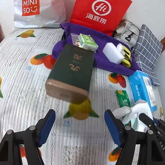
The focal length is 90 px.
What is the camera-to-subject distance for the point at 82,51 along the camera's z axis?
7.69 inches

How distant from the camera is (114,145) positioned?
170 mm

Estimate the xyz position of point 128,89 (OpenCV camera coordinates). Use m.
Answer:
(0.167, 0.024, 0.282)

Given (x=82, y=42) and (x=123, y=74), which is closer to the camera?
(x=82, y=42)

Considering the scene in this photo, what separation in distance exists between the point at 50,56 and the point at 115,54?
0.216m

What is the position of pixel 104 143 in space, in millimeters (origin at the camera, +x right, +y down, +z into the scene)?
(57, 150, 167)

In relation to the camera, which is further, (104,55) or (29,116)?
(104,55)

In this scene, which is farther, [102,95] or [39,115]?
[102,95]

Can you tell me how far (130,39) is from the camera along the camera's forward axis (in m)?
0.379

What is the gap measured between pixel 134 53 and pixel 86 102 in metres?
0.368

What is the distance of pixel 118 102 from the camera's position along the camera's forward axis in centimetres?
23.9

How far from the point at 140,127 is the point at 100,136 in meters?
0.106

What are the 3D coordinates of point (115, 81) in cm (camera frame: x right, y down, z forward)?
(11.4, -0.3, 27.5)

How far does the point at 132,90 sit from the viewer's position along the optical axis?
0.935 feet

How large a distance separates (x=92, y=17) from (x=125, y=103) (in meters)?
0.383

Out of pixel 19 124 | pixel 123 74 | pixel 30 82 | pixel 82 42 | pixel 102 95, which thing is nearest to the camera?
pixel 19 124

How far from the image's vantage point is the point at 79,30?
13.15 inches

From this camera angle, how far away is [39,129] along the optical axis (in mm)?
66

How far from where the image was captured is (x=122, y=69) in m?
0.275

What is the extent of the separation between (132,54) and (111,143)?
390 mm

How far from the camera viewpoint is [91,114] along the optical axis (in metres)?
0.196

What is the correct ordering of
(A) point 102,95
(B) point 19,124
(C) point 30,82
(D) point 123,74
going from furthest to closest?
(D) point 123,74 > (A) point 102,95 > (C) point 30,82 > (B) point 19,124

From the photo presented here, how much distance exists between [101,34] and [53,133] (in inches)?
16.84
